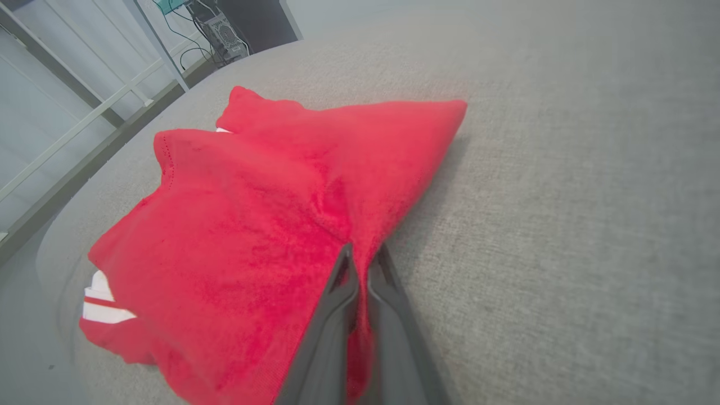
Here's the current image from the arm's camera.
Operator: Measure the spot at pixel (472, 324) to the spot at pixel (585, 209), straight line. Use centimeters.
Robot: 5.7
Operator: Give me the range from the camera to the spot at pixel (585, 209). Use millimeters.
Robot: 96
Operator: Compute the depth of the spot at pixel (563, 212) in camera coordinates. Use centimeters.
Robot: 9.8
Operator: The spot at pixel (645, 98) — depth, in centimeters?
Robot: 11.1
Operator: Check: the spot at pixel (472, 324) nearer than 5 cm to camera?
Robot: no
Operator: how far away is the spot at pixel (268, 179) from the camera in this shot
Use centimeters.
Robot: 13.6
